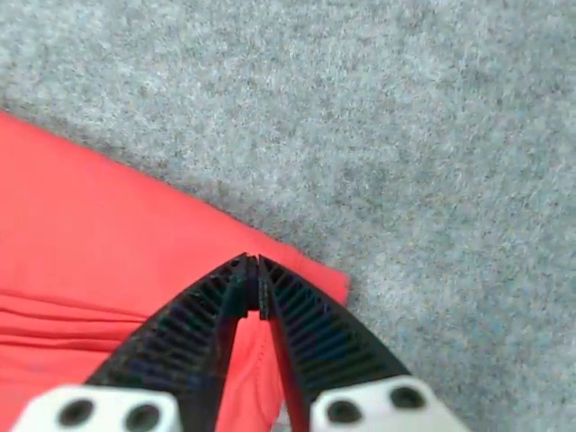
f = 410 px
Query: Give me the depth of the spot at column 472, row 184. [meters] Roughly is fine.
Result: approximately 0.16 m
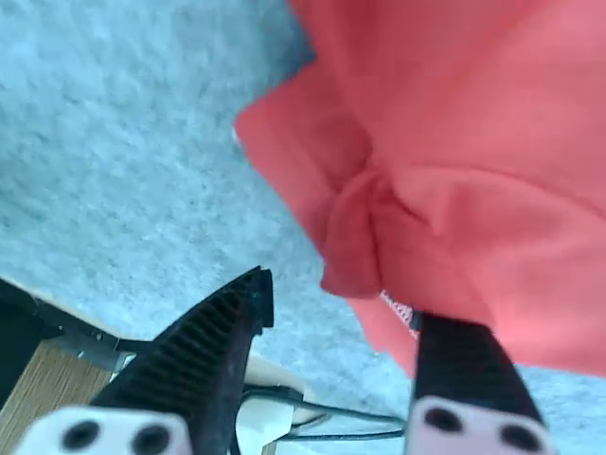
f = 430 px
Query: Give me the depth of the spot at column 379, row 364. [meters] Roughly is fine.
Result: approximately 0.19 m
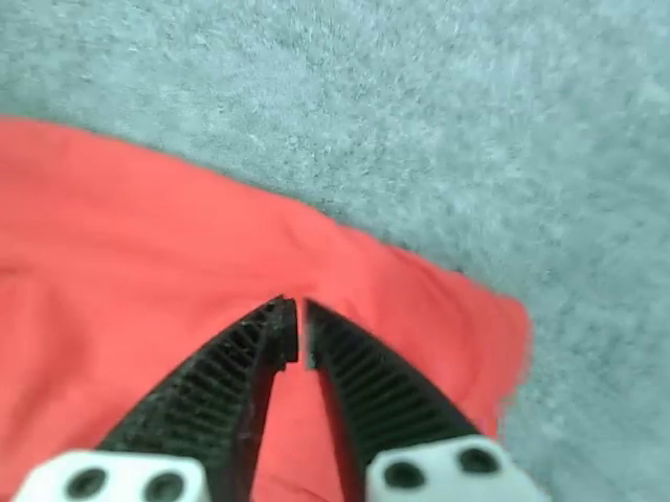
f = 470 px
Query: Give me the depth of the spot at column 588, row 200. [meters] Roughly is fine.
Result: approximately 0.20 m
